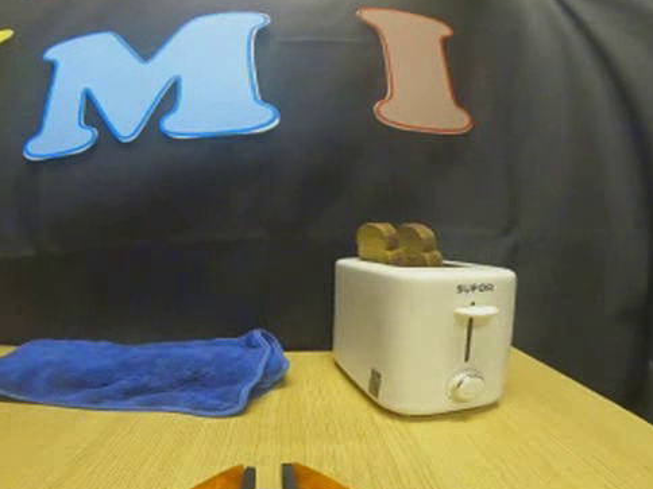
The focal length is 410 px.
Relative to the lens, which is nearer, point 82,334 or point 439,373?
point 439,373

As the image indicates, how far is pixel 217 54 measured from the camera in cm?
54.0

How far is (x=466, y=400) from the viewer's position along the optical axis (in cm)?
35.3

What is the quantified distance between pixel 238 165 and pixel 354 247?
20.4 cm

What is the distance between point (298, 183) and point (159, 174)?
0.195m

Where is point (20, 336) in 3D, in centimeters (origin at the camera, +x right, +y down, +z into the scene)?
(-50.8, 15.0, 52.8)

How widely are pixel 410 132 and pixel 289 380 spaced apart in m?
0.429

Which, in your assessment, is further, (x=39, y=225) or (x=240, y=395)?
(x=39, y=225)

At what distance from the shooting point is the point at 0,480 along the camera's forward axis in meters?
0.171

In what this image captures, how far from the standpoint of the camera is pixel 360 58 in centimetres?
56.2

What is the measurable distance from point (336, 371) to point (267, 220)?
0.805ft

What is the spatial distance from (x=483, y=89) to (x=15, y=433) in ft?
2.664

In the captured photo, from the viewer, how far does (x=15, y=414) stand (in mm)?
286

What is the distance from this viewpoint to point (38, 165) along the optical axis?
0.523 meters

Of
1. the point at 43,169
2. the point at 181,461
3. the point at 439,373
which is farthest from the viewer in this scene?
the point at 43,169

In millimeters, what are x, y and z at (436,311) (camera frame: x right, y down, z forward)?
(100, 63, 352)

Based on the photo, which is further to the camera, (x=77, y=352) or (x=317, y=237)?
(x=317, y=237)

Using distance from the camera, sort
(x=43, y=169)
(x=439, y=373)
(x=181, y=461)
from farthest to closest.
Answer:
1. (x=43, y=169)
2. (x=439, y=373)
3. (x=181, y=461)

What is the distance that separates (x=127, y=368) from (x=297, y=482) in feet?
1.201

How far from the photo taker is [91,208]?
53.3 cm

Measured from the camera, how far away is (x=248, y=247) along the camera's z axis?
0.557 meters

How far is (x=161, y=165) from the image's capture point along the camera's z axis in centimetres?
54.0

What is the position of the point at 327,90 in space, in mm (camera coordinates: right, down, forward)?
(15, -262, 559)
